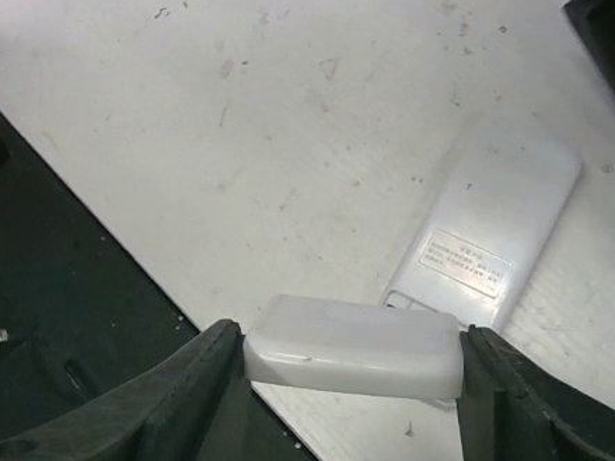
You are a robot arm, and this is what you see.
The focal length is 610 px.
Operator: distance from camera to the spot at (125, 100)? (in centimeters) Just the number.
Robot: 36.4
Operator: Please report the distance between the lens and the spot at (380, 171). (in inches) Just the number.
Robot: 12.2
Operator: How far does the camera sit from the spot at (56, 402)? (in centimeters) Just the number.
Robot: 31.0
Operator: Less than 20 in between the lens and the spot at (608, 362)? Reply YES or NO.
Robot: YES.
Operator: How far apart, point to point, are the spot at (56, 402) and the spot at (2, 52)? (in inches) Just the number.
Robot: 8.8
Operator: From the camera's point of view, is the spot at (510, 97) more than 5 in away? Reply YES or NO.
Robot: YES.
